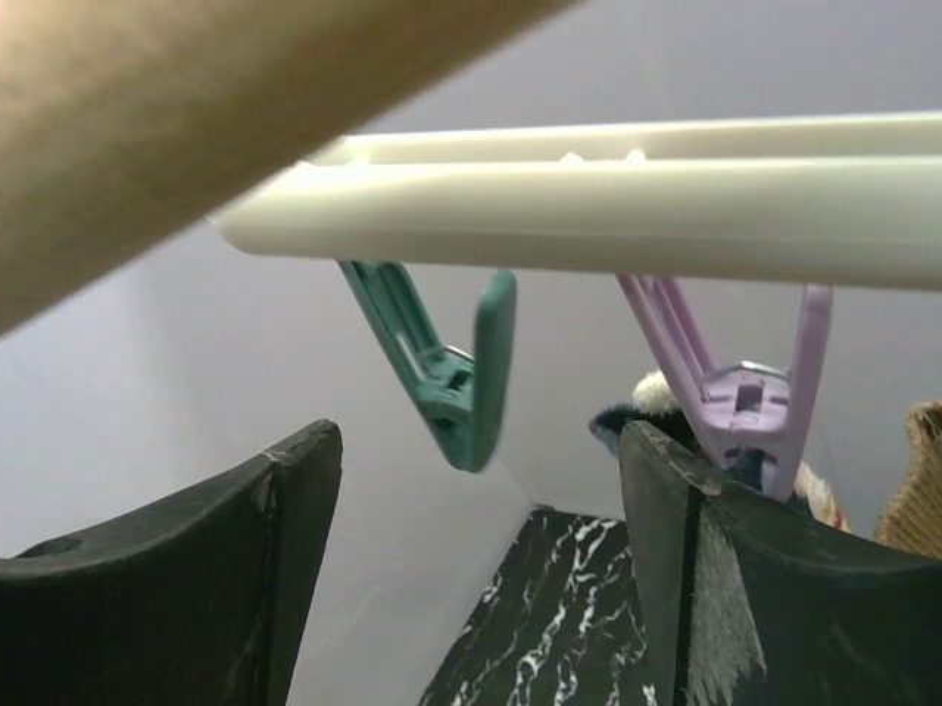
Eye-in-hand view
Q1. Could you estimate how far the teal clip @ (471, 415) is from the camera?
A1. 12.2 centimeters.

